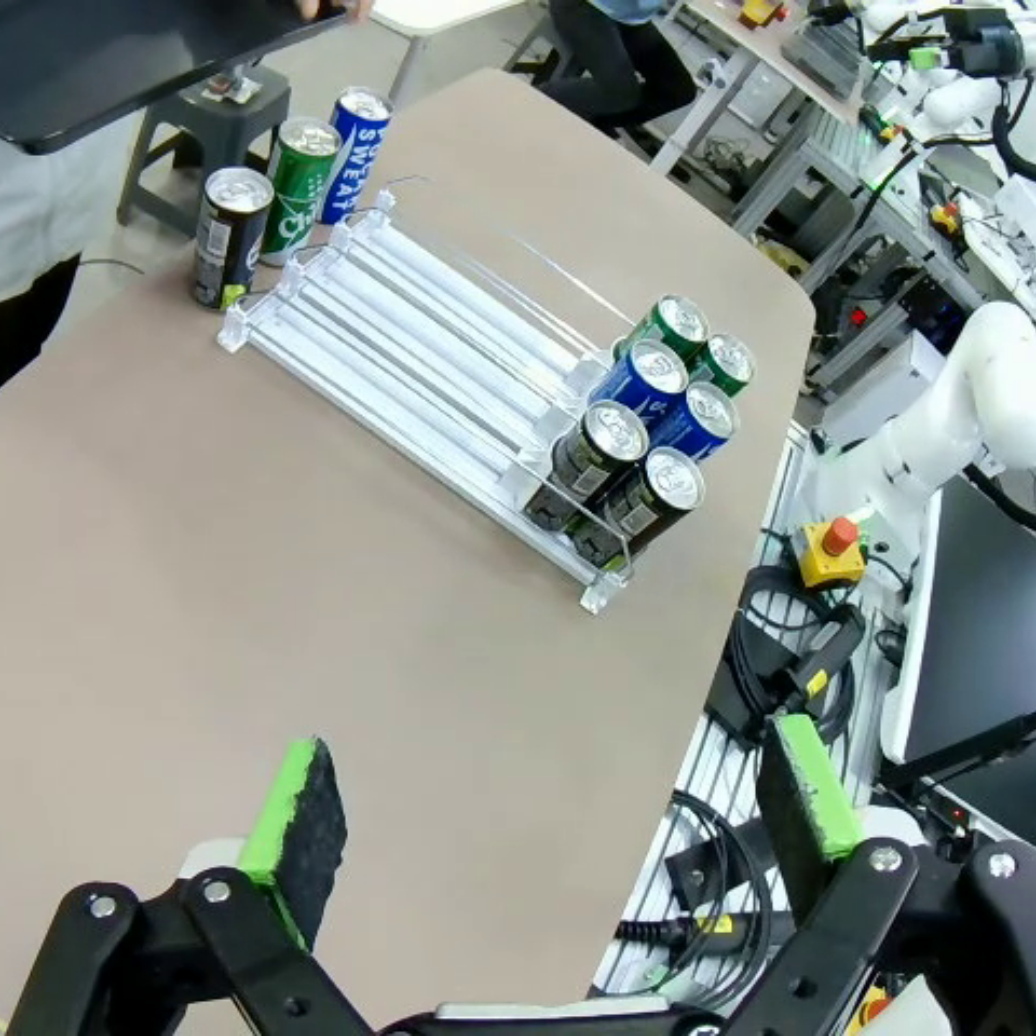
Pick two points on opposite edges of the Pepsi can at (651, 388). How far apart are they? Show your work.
True span ≈ 5.4 cm
Edges: (616, 363), (674, 405)
Span in the image = sqrt((674 - 616)^2 + (405 - 363)^2) = 72 px
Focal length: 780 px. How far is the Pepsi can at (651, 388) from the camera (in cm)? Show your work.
Distance from the camera = focal length * true span / span in the image = 780 * 5.4 / 72 = 58.5 cm
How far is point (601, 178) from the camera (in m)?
0.961
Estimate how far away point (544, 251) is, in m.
0.825
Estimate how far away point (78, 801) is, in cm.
40.5
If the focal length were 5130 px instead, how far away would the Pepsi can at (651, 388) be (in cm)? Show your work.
Distance from the camera = focal length * true span / span in the image = 5130 * 5.4 / 72 = 384.8 cm
